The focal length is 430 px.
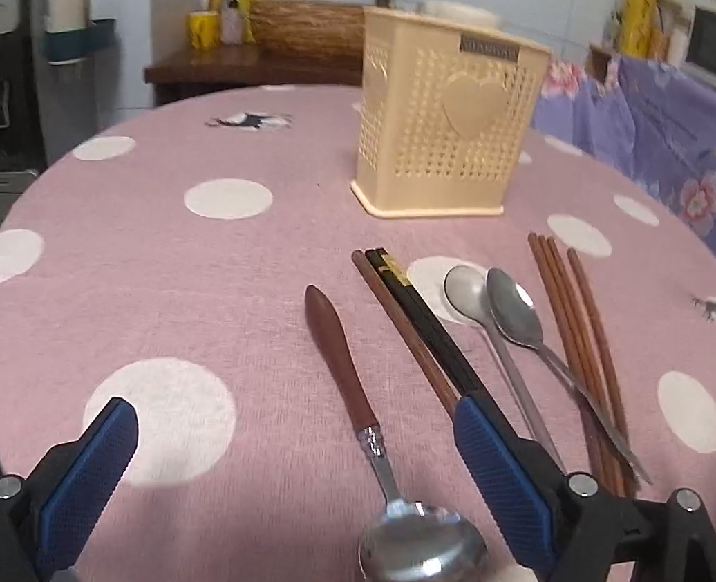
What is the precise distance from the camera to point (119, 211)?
0.937 ft

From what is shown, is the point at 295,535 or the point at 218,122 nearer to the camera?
the point at 295,535

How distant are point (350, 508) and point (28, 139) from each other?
0.890 meters

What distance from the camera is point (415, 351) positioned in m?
0.221

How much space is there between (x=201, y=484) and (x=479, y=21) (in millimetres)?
894

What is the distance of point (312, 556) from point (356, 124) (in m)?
0.487

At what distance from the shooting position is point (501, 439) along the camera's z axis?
0.293ft

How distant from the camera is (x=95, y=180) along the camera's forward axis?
322 millimetres

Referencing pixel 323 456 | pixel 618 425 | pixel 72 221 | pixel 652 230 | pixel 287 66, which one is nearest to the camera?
pixel 323 456

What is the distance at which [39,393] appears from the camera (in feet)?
0.515

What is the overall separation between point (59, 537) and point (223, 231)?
0.249m

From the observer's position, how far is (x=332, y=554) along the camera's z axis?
13.5cm

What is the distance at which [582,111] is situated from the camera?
0.803 m

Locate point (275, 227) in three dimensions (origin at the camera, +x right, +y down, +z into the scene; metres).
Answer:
(-0.058, -0.045, 0.296)

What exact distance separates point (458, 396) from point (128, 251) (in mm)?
221

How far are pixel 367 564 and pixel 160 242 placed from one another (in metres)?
0.233

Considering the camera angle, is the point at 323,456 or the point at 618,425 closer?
the point at 323,456

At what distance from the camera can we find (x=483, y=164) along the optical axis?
1.065 feet

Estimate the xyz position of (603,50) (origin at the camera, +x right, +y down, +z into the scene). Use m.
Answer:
(0.849, -0.770, 1.068)

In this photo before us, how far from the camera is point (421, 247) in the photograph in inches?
11.88

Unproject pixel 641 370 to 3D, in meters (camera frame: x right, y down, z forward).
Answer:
(0.191, 0.053, 0.234)

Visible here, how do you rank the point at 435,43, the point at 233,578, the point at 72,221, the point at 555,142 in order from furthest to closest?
the point at 555,142
the point at 72,221
the point at 435,43
the point at 233,578

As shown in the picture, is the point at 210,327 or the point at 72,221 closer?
the point at 210,327
